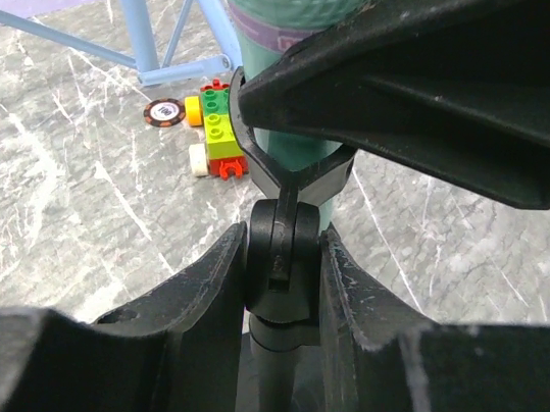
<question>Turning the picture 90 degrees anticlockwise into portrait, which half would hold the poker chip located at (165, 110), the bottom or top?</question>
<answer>Bottom</answer>
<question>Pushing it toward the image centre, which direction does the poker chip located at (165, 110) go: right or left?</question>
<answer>Right</answer>
